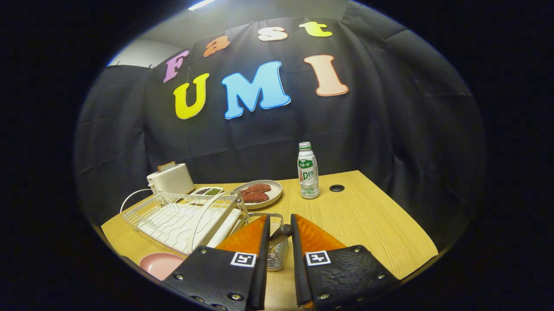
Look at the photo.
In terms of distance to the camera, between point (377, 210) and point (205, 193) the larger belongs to point (205, 193).
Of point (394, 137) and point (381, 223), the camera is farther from point (394, 137).
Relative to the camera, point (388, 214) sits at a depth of 25cm.
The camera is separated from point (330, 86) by 55cm.
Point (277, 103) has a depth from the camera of 60cm.
